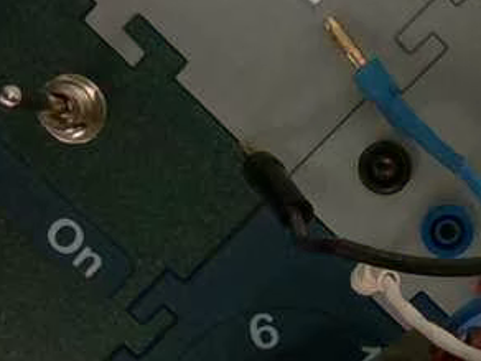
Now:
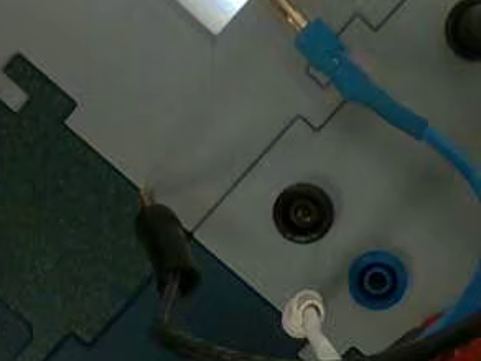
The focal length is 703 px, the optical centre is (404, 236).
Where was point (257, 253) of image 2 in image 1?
[341, 202]
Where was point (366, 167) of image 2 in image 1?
[442, 128]
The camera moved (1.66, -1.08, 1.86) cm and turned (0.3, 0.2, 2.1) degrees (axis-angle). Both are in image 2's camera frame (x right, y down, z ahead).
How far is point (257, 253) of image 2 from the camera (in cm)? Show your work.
Same point in image 1: (341, 202)
Lens distortion: small
With the camera's turn undone = (341, 202) rotated by (-0.3, -0.2, -2.1) degrees = (337, 208)
Disparity in x = 337 - 257 = 80 px
Pixels from centre = 337 - 404 = -67 px
Depth = (focal length * move right - pixels from centre * move ahead) / disparity = (703 * 1.66 - (-67) * 1.86) / 80 = (1166.98 - (-124.62)) / 80 = 1291.6 / 80 = 16.1 cm
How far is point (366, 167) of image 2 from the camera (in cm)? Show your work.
Same point in image 1: (442, 128)
Lens distortion: small
With the camera's turn undone = (442, 128) rotated by (-0.3, -0.2, -2.1) degrees = (436, 131)
Disparity in x = 436 - 366 = 70 px
Pixels from centre = 436 - 404 = 32 px
Depth = (focal length * move right - pixels from centre * move ahead) / disparity = (703 * 1.66 - 32 * 1.86) / 70 = (1166.98 - 59.52) / 70 = 1107.46 / 70 = 15.8 cm
